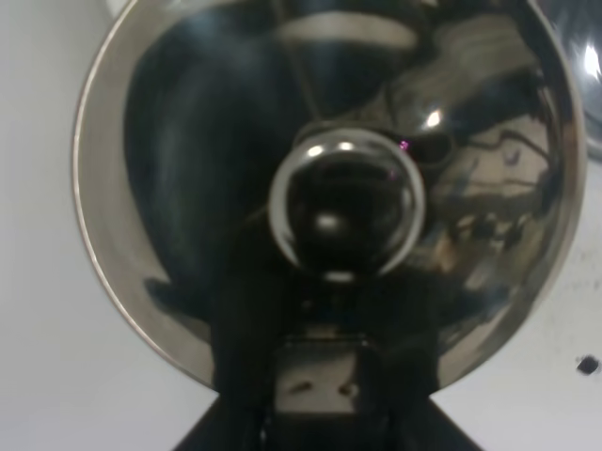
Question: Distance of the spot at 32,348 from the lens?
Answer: 29.6cm

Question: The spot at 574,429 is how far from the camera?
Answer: 29.0cm

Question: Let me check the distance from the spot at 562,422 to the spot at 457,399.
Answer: 5.7cm

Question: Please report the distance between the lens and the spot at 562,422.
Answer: 29.3cm

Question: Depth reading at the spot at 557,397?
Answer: 29.0cm

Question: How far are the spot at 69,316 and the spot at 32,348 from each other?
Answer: 2.4cm

